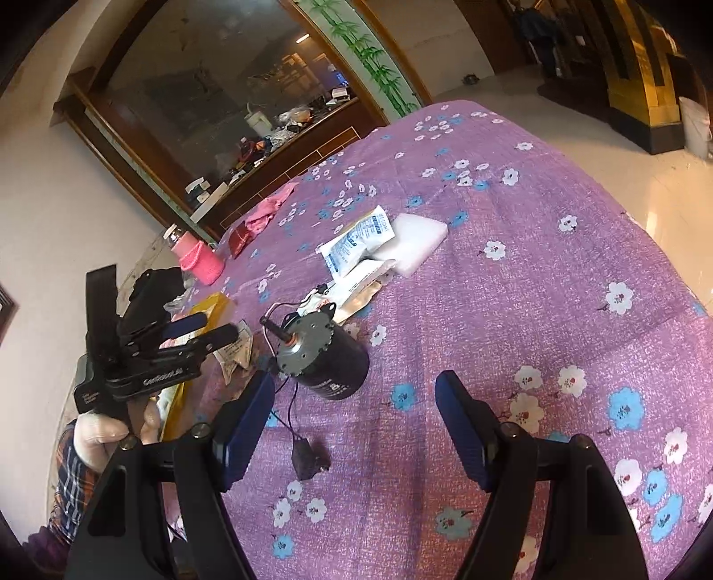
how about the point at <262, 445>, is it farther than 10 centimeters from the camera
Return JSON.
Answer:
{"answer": true}
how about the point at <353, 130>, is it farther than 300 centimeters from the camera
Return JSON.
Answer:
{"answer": false}
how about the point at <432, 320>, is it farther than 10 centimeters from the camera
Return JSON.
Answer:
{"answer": true}
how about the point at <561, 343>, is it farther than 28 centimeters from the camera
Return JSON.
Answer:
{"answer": false}
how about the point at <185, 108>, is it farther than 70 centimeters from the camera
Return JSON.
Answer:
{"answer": true}
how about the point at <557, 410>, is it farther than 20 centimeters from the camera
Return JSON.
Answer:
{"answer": false}
